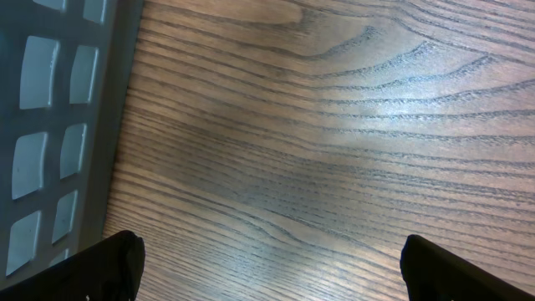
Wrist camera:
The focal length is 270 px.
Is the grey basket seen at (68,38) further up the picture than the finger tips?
yes

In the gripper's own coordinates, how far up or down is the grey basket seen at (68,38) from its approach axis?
up 66 mm

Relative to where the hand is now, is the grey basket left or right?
left

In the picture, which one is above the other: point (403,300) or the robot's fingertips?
the robot's fingertips

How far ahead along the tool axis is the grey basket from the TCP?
42 mm

